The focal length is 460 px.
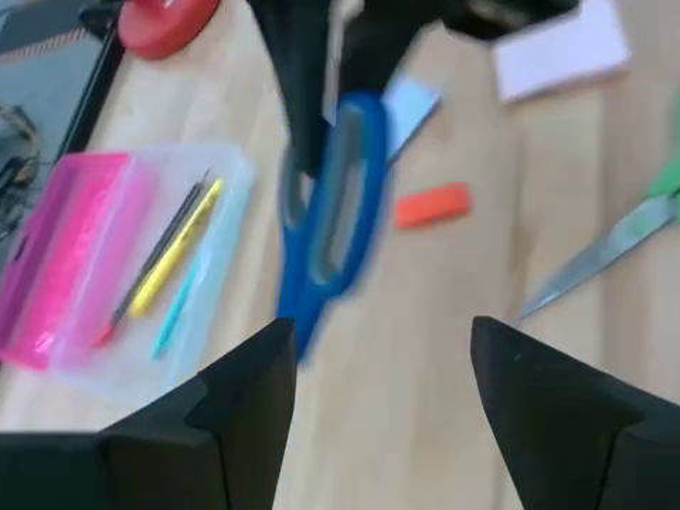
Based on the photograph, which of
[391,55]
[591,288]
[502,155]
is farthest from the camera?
[502,155]

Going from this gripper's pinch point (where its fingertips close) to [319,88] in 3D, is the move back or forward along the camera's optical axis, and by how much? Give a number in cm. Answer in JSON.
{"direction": "forward", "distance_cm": 4.8}

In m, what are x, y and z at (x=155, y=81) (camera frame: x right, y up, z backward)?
(-0.214, 0.200, -0.531)

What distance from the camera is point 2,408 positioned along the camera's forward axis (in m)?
0.443

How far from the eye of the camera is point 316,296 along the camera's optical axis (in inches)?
6.15

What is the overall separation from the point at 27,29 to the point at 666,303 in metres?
3.953

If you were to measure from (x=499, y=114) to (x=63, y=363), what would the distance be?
391 mm

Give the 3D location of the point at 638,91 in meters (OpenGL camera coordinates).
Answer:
(0.183, 0.100, -0.278)

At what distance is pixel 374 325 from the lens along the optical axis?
0.301m

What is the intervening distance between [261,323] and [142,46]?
393mm

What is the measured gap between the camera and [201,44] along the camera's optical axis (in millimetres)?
516

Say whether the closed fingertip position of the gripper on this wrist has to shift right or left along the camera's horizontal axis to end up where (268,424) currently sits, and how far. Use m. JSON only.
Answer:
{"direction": "left", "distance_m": 0.024}

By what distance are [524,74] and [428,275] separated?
0.497ft

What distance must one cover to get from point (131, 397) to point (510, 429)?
33.7cm

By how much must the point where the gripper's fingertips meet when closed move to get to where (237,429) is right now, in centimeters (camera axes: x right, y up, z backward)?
(-2.6, -0.5, 4.4)

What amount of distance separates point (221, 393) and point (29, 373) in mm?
480

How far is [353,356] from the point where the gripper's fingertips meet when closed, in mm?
196

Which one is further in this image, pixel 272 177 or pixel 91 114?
pixel 91 114

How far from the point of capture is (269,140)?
409mm

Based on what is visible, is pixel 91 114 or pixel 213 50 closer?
pixel 213 50

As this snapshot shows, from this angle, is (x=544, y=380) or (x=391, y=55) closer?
(x=544, y=380)

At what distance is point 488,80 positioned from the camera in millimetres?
330

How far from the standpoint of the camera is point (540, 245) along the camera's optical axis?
27.1 centimetres

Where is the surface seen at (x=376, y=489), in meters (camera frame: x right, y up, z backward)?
(0.021, -0.136, -0.263)

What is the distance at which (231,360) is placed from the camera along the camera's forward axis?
0.082 meters

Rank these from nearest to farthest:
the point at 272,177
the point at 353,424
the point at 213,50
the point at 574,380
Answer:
the point at 574,380, the point at 353,424, the point at 272,177, the point at 213,50

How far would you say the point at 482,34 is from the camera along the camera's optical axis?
22.5 cm
